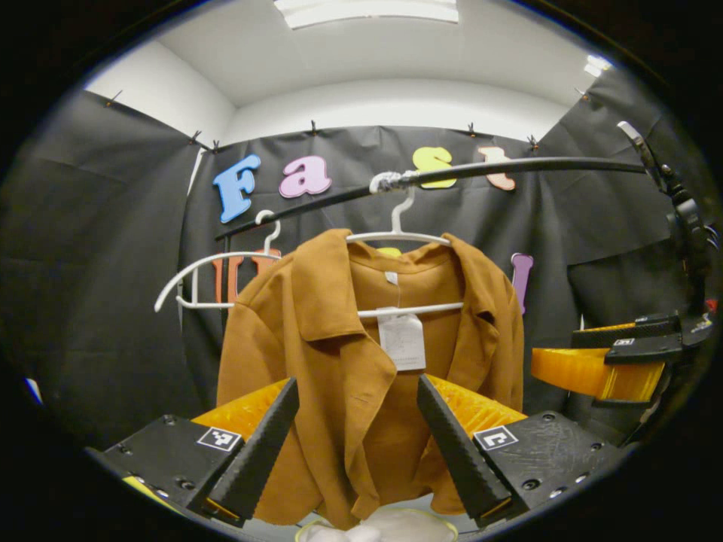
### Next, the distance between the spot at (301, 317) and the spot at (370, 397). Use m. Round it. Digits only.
0.10

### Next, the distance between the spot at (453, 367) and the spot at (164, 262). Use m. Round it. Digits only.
1.02

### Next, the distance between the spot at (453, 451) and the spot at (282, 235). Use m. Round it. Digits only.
0.90

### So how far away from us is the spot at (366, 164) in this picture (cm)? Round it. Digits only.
89

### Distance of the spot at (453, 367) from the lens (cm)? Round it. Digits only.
24

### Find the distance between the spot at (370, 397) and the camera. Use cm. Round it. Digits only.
19

